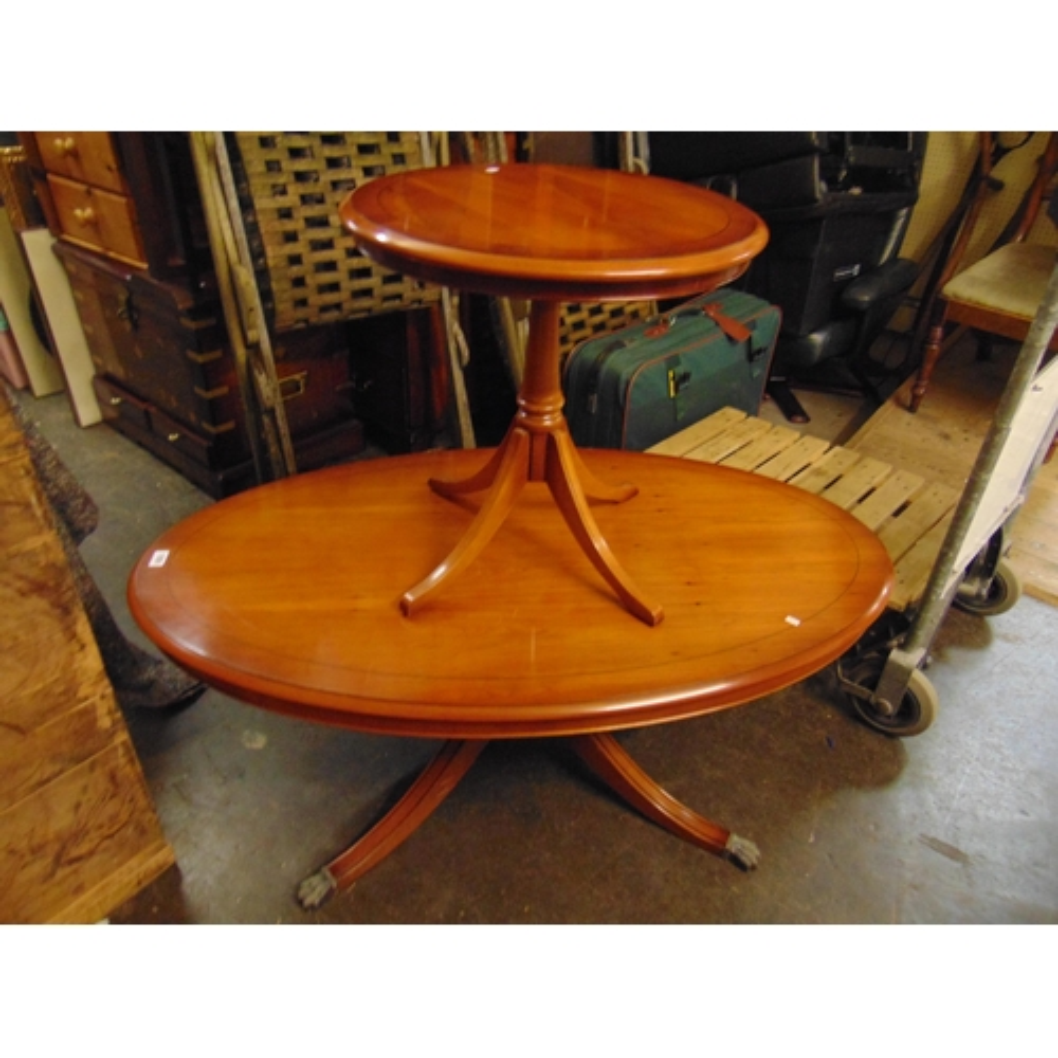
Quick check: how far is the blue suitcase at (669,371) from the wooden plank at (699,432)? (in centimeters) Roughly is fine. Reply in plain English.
Approximately 15 centimetres.
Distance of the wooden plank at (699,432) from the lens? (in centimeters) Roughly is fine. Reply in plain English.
That's 216 centimetres.
